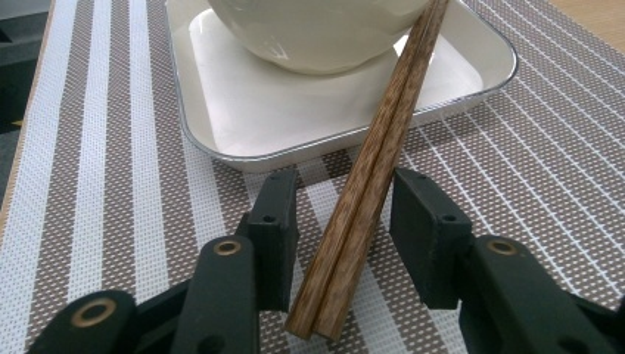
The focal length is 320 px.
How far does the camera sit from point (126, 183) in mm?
137

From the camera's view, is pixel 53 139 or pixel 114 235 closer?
pixel 114 235

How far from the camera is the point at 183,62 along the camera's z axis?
0.527 ft

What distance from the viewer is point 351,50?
0.14 metres

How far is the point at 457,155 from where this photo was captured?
0.14m

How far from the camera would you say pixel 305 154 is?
0.423 ft

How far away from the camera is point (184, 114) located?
13.1 centimetres

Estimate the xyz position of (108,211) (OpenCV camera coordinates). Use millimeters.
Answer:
(-83, 14, 129)

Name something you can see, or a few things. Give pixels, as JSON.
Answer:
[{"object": "chopsticks", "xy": [369, 183]}]

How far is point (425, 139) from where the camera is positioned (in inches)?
5.75

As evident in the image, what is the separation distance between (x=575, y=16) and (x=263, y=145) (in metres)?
0.21

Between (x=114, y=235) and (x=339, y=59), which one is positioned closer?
(x=114, y=235)

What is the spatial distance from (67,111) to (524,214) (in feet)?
0.71

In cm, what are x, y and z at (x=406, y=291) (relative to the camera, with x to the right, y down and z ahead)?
(3.2, 3.9, 11.0)

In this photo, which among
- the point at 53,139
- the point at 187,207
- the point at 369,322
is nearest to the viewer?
the point at 369,322

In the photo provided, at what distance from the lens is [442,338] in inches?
4.00

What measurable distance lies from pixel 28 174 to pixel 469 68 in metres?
0.22

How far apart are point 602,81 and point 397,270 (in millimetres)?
154
